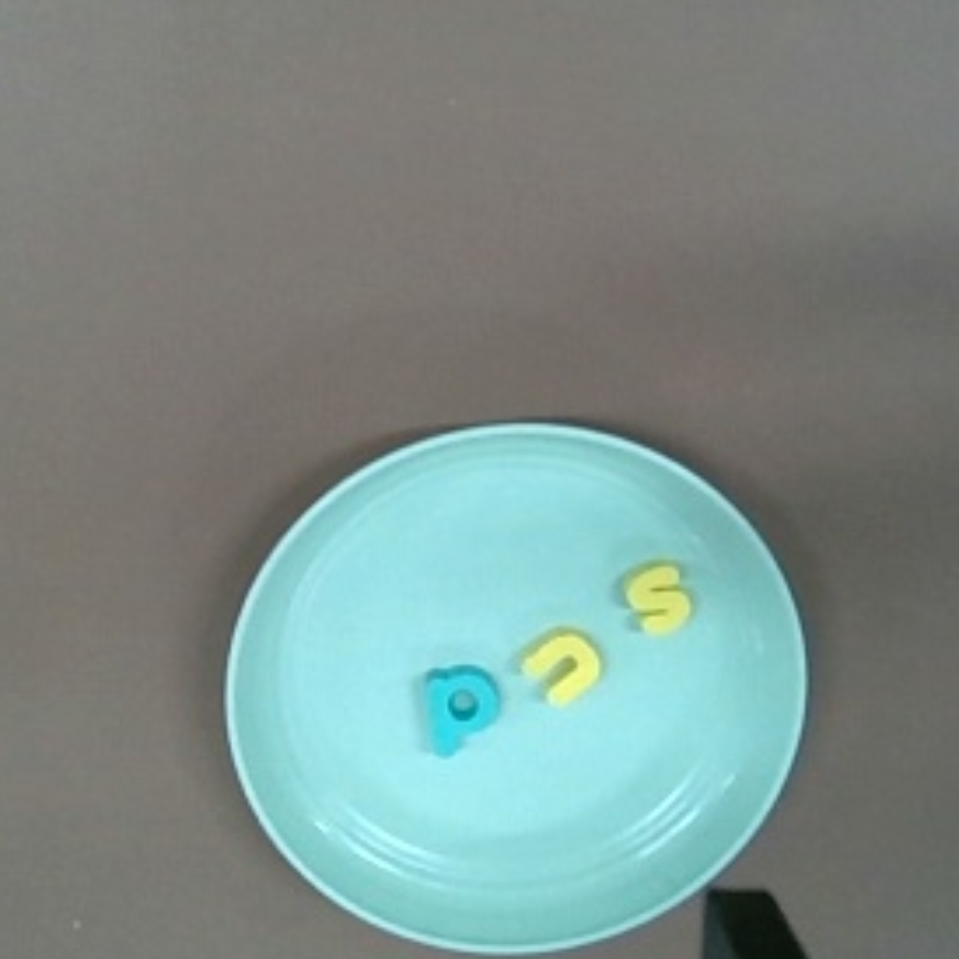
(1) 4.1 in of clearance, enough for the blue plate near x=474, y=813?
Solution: No
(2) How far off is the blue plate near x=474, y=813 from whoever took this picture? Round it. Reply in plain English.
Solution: Maybe 19 in.
